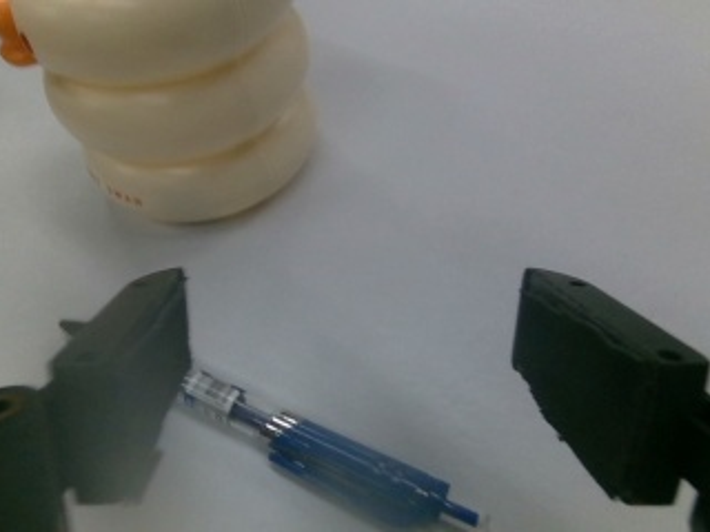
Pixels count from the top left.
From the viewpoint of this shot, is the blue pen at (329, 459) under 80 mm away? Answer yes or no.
No.
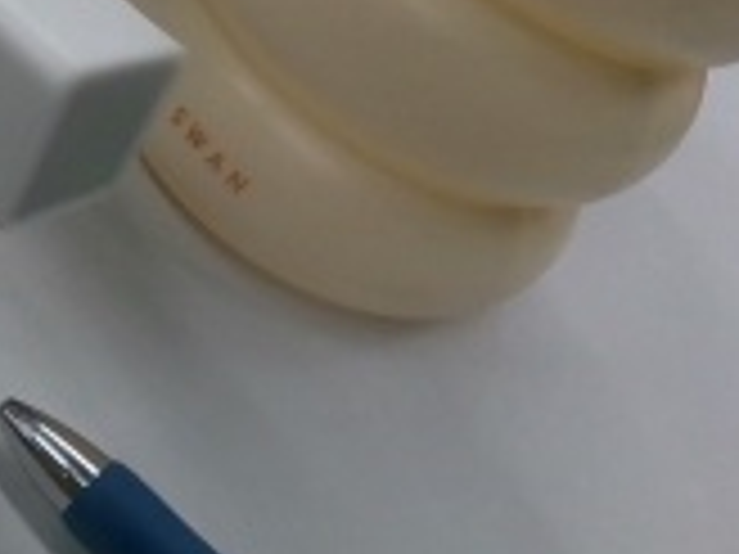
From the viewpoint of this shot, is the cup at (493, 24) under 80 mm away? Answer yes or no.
No.
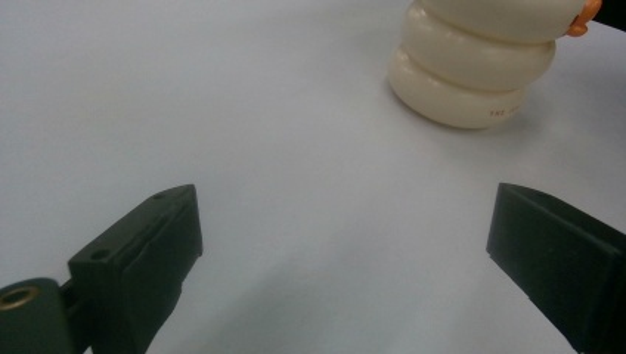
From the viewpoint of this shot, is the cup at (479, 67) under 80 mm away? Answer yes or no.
No.
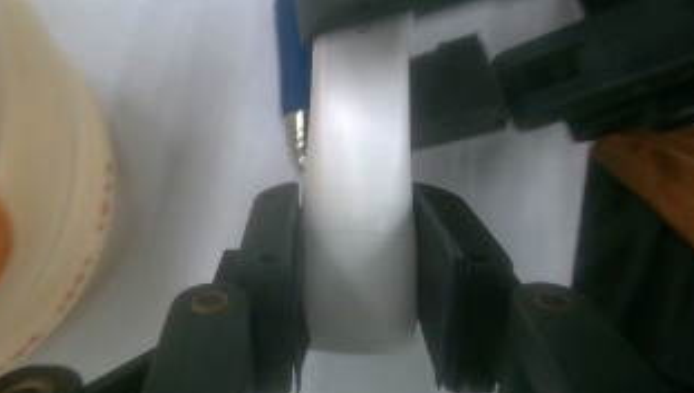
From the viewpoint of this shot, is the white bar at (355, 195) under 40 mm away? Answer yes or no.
No.
